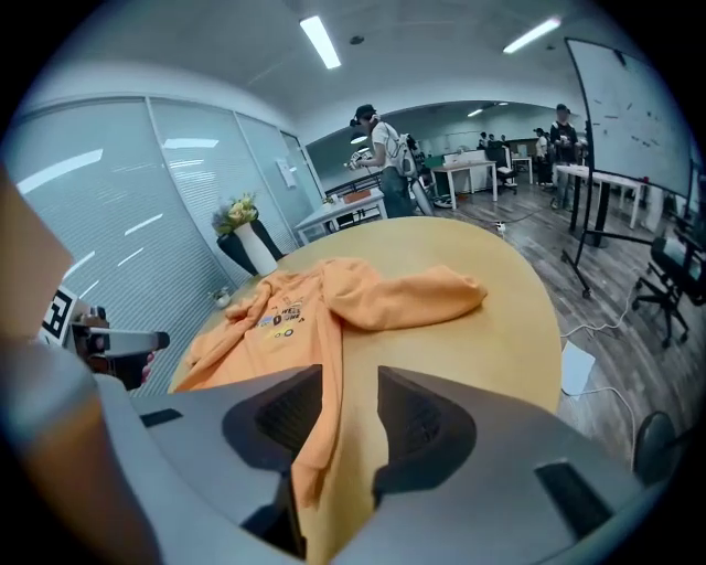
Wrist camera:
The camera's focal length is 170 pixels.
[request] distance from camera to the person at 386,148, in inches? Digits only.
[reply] 49.7
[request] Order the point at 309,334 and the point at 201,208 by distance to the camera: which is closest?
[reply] point at 309,334
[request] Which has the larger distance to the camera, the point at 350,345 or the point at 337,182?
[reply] point at 337,182
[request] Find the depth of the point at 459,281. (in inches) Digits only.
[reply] 7.3
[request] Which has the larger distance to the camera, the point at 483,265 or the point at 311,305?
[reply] point at 311,305
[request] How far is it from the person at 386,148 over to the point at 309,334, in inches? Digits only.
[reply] 68.1
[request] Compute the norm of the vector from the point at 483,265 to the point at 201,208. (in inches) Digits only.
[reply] 60.4
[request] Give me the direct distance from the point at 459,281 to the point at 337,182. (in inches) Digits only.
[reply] 175.5
